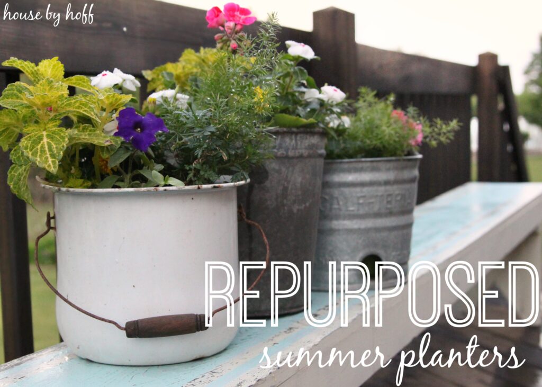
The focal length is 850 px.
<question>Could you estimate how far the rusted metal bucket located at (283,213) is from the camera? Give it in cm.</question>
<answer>127.7 cm</answer>
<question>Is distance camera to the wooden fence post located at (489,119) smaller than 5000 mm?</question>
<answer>yes</answer>
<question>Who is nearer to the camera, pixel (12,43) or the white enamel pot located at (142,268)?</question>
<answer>the white enamel pot located at (142,268)</answer>
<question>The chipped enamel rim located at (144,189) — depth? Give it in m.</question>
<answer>1.031 m</answer>
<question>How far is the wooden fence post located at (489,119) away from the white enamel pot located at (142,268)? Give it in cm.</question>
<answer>256.8 cm</answer>
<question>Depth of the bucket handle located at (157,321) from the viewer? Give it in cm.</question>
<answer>104.6 cm</answer>
